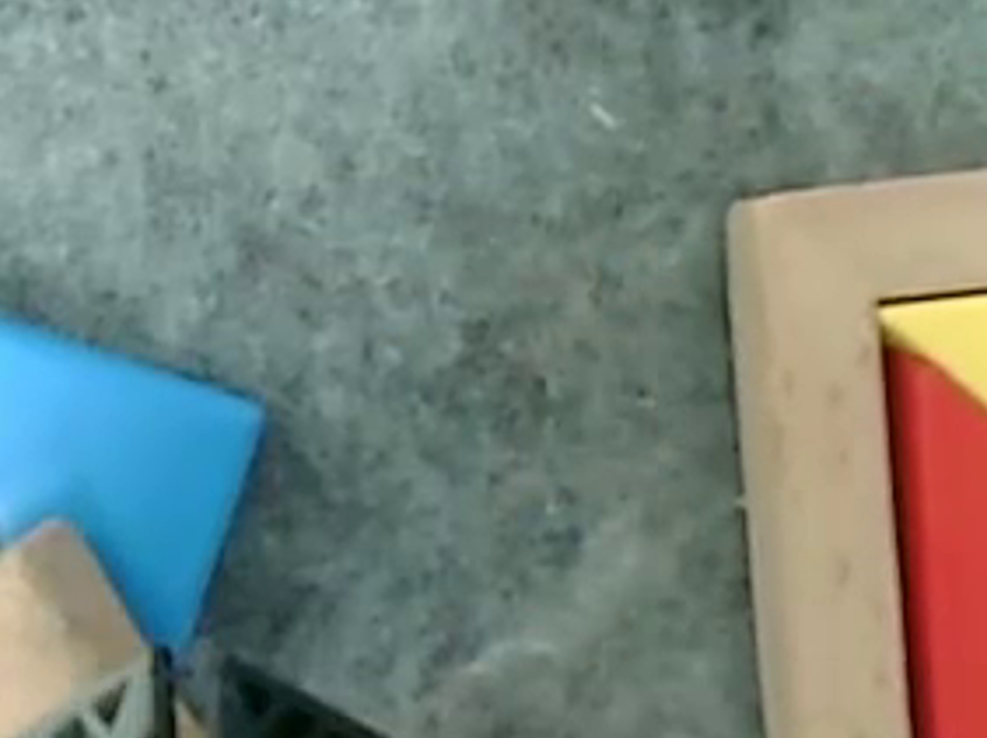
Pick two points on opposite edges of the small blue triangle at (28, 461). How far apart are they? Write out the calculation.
Actual size ≈ 1.7 cm
Endpoints: (2, 541), (68, 342)
Size in the image = sqrt((68 - 2)^2 + (541 - 342)^2) = 210 px
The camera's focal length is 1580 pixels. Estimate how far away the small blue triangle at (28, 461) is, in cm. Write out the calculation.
Depth = focal length * actual size / size in the image = 1580 * 1.7 / 210 = 12.8 cm
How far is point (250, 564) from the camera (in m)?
0.141
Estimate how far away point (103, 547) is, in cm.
13.2
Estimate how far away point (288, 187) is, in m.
0.138
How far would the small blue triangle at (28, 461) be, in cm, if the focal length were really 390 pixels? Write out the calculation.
Depth = focal length * actual size / size in the image = 390 * 1.7 / 210 = 3.2 cm
